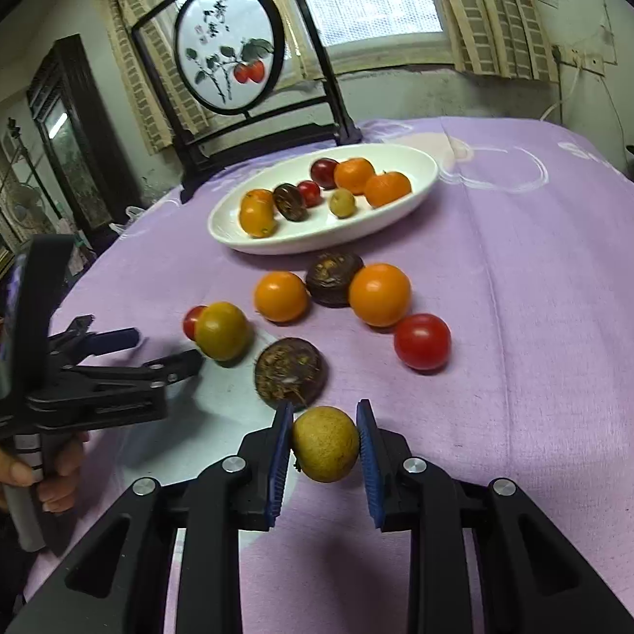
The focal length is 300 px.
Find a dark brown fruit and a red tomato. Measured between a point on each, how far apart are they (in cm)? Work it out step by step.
Dark brown fruit: pixel (329, 276), depth ~ 19.6 cm
Red tomato: pixel (422, 337), depth ~ 14.3 cm
Gap in the image plane ~ 6.0 cm
Depth gap = 19.6 - 14.3 = 5.3 cm
Total distance = sqrt(gap in the image plane**2 + depth gap**2) = sqrt(6.0**2 + 5.3**2) = 8.0 cm
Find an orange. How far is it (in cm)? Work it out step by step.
Location: (378, 293)
Opposite edges: (379, 263), (379, 326)
Apparent span = 326 - 263 = 63 px
True span ~ 3.7 cm
Distance = focal length * true span / apparent span = 300 * 3.7 / 63 = 17.6 cm
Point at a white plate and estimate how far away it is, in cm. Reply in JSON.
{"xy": [322, 229], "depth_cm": 20.8}
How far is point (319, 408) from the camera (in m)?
0.112
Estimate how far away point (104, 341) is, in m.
0.205
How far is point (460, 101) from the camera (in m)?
0.721
